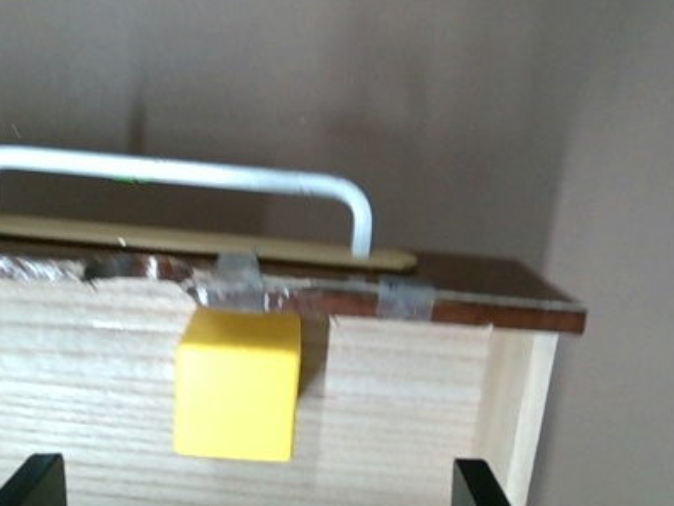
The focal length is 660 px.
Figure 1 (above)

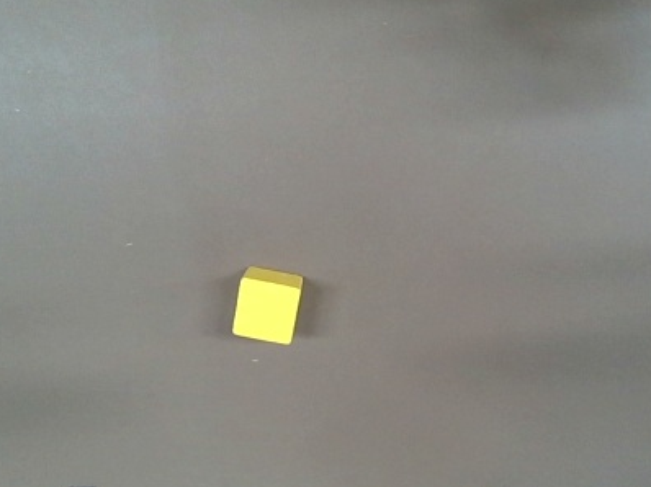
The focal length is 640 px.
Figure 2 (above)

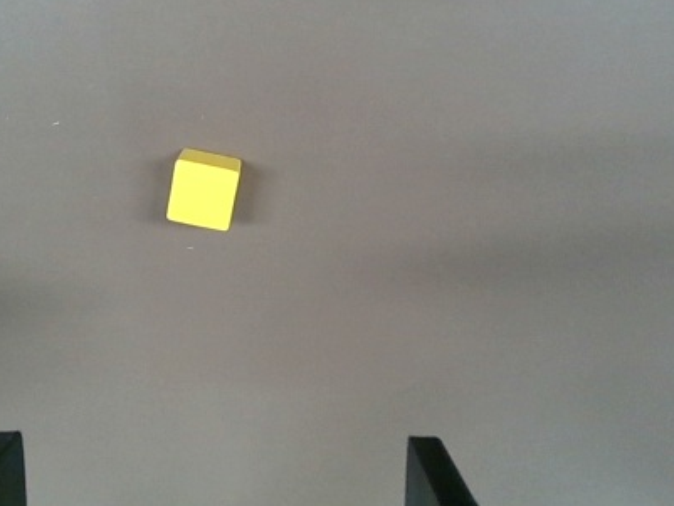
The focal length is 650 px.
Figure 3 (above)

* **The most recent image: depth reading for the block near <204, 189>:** 49.3 centimeters
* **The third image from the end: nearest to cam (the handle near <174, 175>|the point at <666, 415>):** The handle near <174, 175>
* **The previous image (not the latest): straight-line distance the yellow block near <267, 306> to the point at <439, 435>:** 21.2 centimeters
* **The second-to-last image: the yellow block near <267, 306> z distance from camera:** 51.8 centimeters
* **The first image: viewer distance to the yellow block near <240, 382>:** 26.1 centimeters
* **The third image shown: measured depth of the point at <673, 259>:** 60.6 centimeters
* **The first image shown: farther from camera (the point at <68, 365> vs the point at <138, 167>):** The point at <68, 365>
